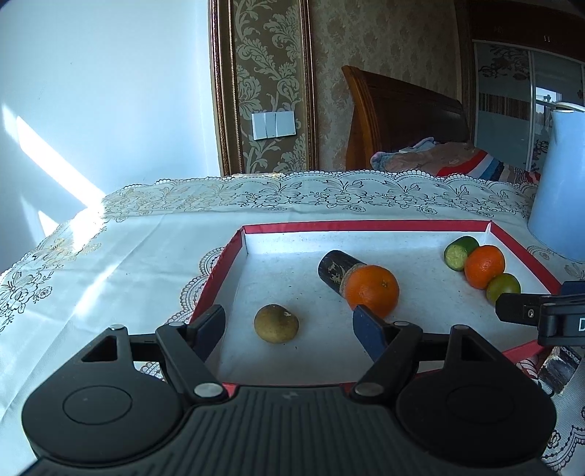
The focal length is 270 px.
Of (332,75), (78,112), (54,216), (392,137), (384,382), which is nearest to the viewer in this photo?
(384,382)

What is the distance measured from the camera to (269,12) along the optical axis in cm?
68.5

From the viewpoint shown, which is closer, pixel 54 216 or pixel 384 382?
pixel 384 382

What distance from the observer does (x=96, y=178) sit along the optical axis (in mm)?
646

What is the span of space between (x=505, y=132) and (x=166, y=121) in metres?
3.600

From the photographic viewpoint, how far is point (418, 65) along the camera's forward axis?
4.679 ft

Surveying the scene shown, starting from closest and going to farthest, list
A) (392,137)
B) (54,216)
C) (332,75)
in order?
1. (54,216)
2. (332,75)
3. (392,137)

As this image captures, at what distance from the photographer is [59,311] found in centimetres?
21.5

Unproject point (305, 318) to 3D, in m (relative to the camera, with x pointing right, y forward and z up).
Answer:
(0.013, 0.215, -0.060)

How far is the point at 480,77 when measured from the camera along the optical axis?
2312 mm

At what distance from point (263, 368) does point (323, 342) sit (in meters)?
0.048

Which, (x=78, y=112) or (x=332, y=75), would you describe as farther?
(x=332, y=75)

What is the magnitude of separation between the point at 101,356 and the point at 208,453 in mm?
63

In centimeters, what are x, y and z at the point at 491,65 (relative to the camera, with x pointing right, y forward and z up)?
(249.3, 211.4, 218.7)

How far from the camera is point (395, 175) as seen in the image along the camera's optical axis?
0.545 meters

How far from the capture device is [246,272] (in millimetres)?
276

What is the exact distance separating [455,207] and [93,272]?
1.851 ft

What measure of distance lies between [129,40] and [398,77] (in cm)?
141.9

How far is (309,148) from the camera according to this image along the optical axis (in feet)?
3.325

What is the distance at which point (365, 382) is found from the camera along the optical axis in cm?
6.3

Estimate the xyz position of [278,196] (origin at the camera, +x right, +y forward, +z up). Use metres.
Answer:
(-0.019, 0.477, 0.082)

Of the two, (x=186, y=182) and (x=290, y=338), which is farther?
(x=186, y=182)

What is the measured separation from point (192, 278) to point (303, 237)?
0.412ft
